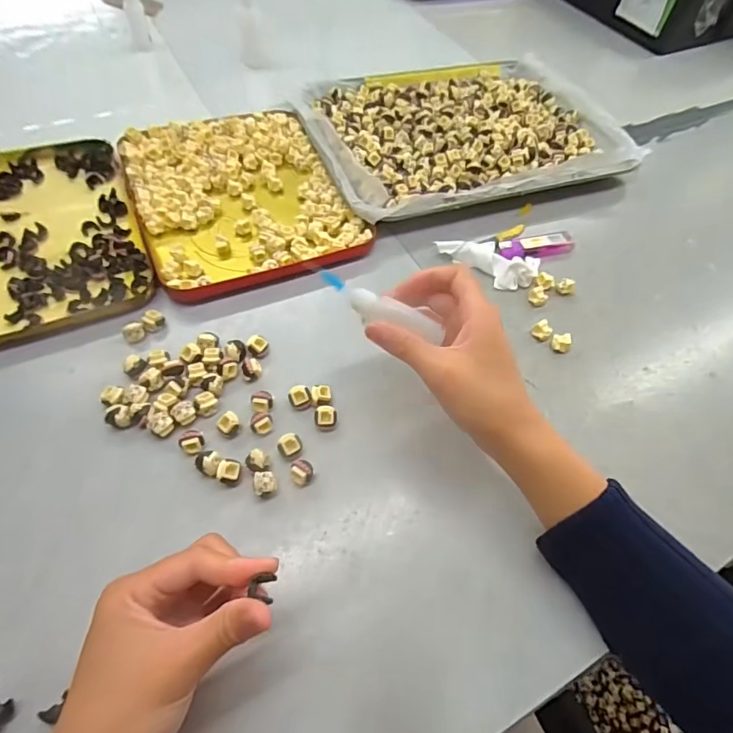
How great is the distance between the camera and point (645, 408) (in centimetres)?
38.1

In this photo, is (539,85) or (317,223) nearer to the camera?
(317,223)

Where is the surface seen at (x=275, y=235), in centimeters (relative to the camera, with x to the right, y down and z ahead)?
(-8.5, -12.2, 44.3)

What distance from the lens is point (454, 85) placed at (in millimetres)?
623

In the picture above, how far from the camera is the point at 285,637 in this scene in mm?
273

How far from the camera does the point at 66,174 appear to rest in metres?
0.483

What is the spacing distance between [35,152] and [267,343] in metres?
0.342

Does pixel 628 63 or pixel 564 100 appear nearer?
pixel 564 100

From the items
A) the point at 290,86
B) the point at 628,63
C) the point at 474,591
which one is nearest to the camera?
the point at 474,591

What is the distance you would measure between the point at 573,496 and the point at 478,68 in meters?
0.590

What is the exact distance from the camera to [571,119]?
587 millimetres

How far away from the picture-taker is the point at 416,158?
1.677 feet

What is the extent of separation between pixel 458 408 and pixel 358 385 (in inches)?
4.48

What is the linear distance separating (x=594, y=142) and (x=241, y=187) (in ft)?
1.362

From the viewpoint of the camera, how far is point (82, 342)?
1.221 ft

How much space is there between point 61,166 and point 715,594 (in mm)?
640

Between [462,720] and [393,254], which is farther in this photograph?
[393,254]

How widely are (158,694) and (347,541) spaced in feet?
0.442

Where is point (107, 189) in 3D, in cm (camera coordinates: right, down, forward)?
(-25.5, -17.4, 46.8)

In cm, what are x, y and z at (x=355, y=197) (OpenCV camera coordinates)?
(-1.0, -16.5, 46.3)

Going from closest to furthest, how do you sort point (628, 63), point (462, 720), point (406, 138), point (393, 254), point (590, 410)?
1. point (462, 720)
2. point (590, 410)
3. point (393, 254)
4. point (406, 138)
5. point (628, 63)

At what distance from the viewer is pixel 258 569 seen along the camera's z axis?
229mm

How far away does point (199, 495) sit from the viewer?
31.4 centimetres
